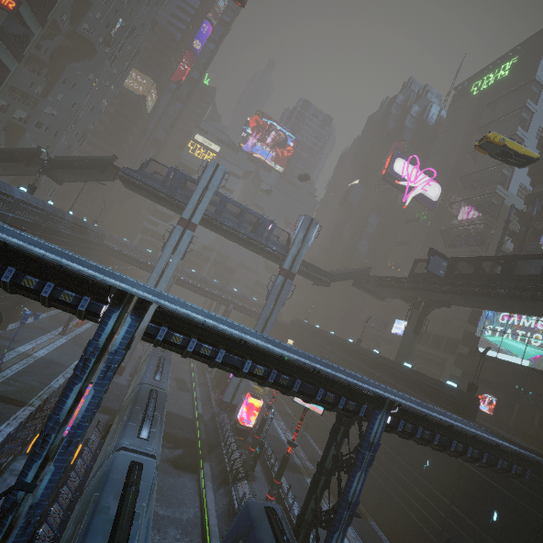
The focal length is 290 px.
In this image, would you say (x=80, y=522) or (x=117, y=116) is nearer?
(x=80, y=522)

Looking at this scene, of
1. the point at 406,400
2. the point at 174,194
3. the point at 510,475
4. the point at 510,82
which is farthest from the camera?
the point at 510,82

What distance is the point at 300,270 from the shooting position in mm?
41103

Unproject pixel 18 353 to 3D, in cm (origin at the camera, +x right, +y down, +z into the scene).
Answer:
(-2412, 781, 2871)

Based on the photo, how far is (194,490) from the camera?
75.2ft

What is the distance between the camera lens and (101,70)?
52.5 m

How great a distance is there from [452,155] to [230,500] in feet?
240

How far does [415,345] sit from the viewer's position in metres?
37.5

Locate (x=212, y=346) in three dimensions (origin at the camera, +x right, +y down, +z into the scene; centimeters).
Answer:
(-263, 333, 1329)

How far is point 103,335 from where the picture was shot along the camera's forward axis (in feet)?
38.9

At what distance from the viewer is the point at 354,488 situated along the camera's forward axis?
15.2m

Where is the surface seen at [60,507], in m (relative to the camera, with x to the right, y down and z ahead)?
(-10.47, 11.70, 15.09)

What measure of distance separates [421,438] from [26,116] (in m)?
69.2

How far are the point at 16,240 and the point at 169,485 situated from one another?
800 inches

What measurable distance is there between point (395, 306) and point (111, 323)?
56.0 meters

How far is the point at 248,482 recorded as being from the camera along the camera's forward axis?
2474 centimetres

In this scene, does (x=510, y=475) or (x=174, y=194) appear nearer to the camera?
(x=510, y=475)

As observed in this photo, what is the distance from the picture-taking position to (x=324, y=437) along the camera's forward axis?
127 ft

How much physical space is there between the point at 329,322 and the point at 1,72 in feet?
246

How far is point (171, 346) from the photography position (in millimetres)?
12877

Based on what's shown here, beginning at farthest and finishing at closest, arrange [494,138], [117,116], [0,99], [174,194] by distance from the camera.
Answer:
[117,116]
[0,99]
[174,194]
[494,138]

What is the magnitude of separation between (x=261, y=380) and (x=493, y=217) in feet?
179

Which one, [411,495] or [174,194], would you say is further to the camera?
[174,194]
